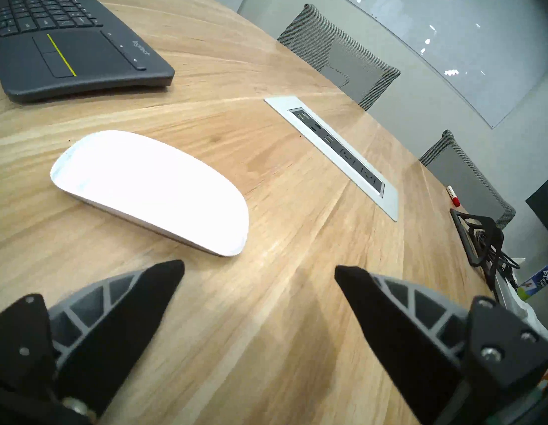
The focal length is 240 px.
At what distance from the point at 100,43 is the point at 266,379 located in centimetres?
27.3

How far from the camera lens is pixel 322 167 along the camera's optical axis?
0.971ft

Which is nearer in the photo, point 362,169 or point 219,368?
point 219,368

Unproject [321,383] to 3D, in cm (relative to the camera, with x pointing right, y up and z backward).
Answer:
(2.6, -9.2, -12.3)

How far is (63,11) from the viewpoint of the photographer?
166 mm

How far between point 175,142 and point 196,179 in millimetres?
59

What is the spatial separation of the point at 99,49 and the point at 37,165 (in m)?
0.129

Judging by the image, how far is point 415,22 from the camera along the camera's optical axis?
5.992 feet

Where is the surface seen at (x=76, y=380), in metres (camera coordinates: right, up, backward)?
(-0.048, -0.042, -0.047)

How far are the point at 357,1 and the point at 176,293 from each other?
2.864 m

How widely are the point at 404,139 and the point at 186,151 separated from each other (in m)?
2.604

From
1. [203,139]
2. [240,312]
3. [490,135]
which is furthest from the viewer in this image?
[490,135]

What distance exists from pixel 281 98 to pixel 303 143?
11.8cm

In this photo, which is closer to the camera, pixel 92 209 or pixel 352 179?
pixel 92 209

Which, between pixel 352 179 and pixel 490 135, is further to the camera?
pixel 490 135

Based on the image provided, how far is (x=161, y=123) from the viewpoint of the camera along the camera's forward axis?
178mm

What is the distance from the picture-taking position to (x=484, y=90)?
1794 millimetres

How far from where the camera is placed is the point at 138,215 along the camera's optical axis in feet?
0.363

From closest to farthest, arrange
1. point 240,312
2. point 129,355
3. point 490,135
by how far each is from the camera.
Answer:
point 129,355 < point 240,312 < point 490,135

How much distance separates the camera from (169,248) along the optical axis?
4.73 inches

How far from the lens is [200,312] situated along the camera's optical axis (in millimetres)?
111

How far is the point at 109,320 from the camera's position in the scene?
0.208 feet

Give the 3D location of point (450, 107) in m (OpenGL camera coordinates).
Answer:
(1.620, 0.943, -1.997)
